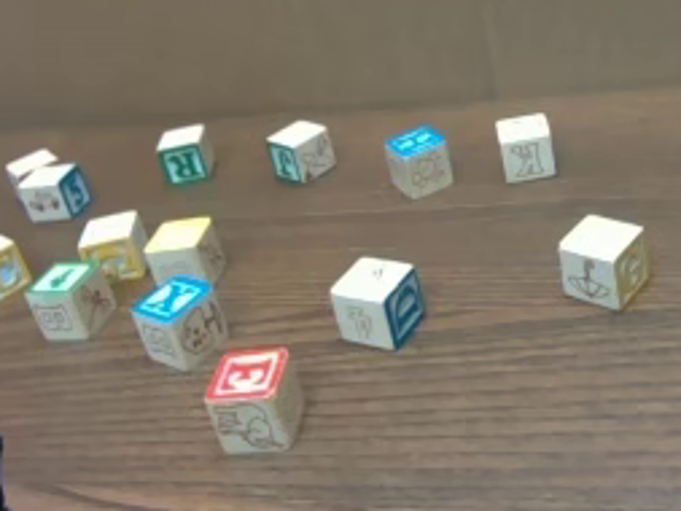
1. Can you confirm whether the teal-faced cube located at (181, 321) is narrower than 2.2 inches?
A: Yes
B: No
A
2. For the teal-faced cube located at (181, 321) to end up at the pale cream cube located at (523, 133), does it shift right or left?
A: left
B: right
B
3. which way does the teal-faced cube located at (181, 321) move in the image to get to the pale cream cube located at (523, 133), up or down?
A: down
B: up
B
